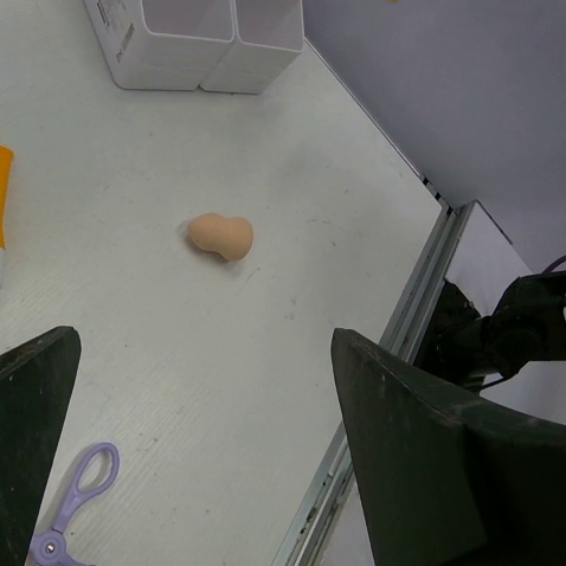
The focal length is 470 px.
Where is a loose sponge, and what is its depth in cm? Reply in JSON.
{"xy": [220, 236], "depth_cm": 39.5}
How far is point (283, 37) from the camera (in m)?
0.488
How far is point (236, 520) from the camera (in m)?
0.350
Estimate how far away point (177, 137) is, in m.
0.443
